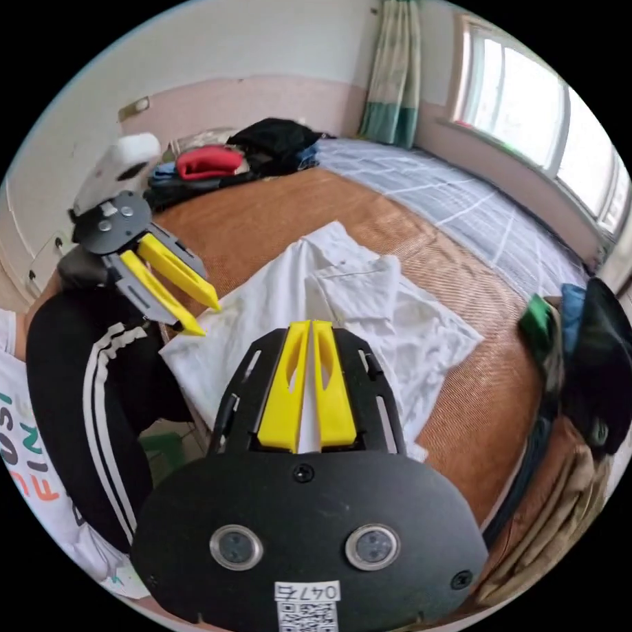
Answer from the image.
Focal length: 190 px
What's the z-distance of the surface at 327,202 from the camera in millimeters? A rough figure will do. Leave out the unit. 479
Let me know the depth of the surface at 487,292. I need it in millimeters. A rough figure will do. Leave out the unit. 332
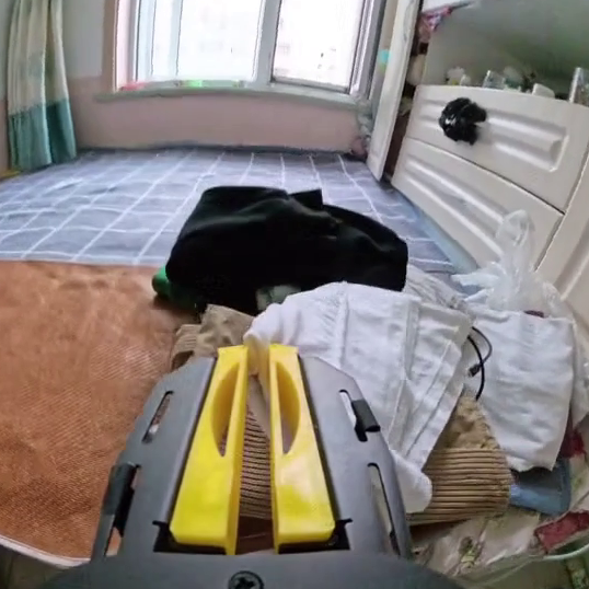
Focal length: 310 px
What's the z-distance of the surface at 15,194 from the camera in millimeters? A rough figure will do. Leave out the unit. 1202
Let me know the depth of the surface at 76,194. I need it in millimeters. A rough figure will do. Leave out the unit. 1162
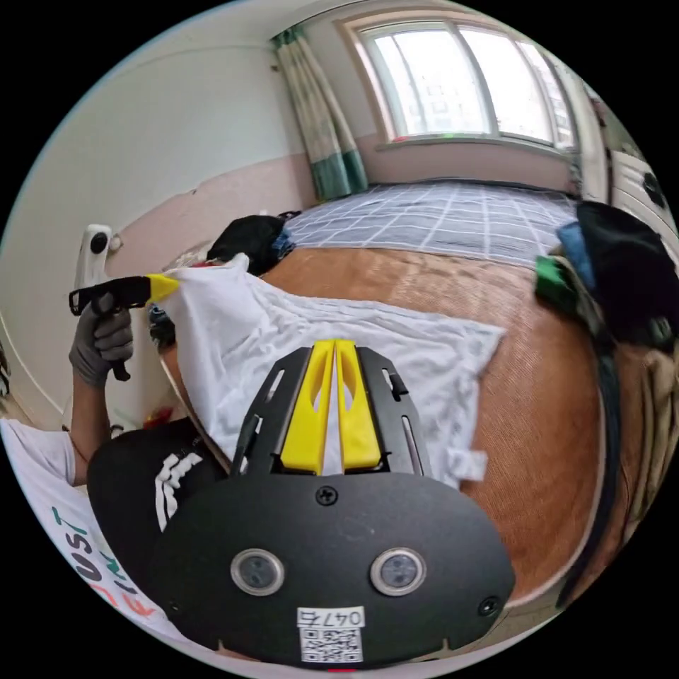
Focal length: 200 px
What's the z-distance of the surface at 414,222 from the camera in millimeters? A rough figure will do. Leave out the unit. 699
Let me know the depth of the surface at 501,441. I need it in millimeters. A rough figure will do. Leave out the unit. 180
